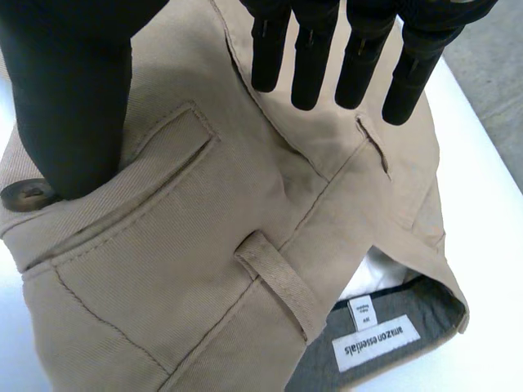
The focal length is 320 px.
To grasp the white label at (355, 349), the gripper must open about 1.8 centimetres.
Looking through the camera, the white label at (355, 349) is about 20.5 centimetres away.
